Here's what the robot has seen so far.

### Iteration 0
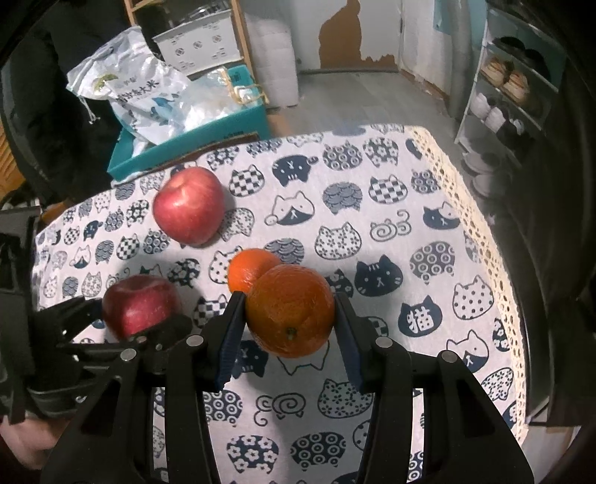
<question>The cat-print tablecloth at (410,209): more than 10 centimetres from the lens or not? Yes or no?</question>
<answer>yes</answer>
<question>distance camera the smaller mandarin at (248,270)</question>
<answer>16.3 centimetres</answer>
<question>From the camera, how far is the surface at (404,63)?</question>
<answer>106.7 centimetres</answer>

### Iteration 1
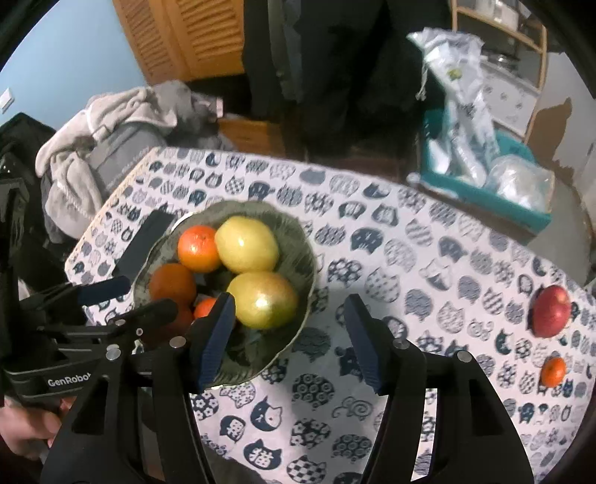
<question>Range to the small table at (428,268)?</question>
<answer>24.0 centimetres</answer>
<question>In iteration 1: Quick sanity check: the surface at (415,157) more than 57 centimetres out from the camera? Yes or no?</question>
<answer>no</answer>
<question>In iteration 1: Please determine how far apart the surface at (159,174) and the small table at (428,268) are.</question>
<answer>54.2 centimetres</answer>
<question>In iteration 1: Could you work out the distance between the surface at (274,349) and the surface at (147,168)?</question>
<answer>50.8 centimetres</answer>
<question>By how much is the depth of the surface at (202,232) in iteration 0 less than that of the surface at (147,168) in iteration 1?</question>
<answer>27.1 centimetres</answer>
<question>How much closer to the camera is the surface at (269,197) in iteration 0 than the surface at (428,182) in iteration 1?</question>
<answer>13.2 centimetres</answer>
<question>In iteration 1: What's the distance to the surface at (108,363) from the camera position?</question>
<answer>5.5 centimetres</answer>
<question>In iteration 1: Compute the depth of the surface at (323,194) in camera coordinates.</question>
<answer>32.7 centimetres</answer>
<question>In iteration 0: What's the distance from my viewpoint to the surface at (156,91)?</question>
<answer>38.7 centimetres</answer>
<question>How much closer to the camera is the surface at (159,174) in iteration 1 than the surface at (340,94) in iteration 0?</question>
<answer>55.5 centimetres</answer>
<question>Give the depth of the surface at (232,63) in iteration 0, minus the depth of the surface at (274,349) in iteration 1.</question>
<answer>28.3 centimetres</answer>
